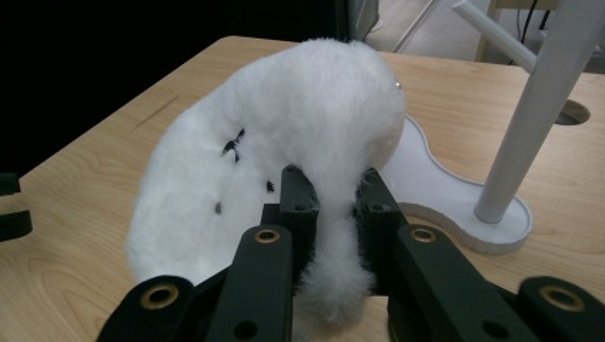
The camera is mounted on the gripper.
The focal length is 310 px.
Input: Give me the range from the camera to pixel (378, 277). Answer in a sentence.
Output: It's roughly 82 millimeters from the lens.
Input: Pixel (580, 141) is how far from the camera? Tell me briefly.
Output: Roughly 292 millimeters from the viewpoint.
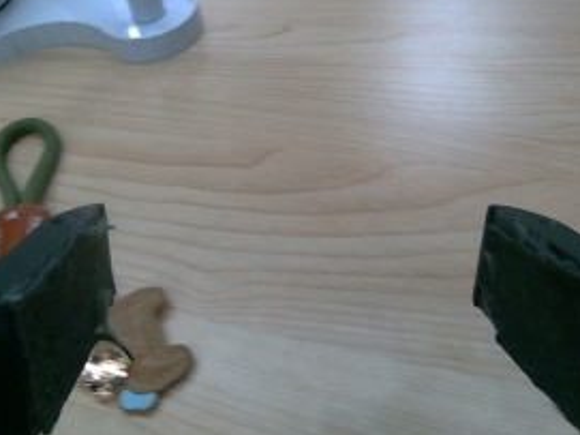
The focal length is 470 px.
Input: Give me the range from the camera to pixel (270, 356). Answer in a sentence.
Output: It's roughly 156 millimeters from the lens.
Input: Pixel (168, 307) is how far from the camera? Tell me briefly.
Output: Roughly 168 millimeters from the viewpoint.
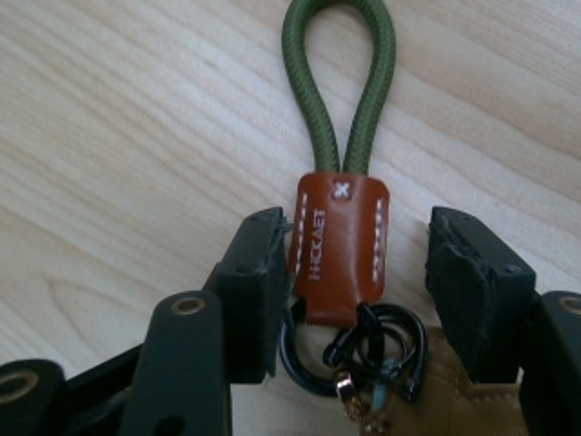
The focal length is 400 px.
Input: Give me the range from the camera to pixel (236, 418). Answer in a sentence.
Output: It's roughly 107 millimeters from the lens.
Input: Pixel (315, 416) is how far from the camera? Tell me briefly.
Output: Roughly 104 millimeters from the viewpoint.
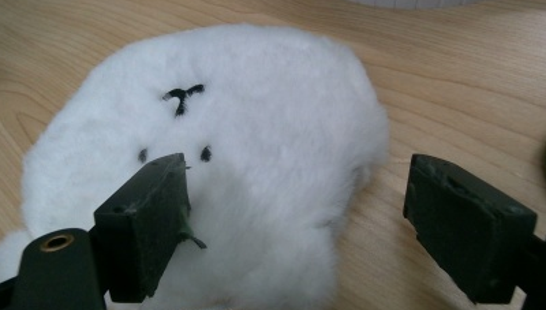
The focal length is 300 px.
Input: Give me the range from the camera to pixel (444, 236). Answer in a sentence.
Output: It's roughly 76 millimeters from the lens.
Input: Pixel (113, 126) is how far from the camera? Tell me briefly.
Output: Roughly 127 millimeters from the viewpoint.
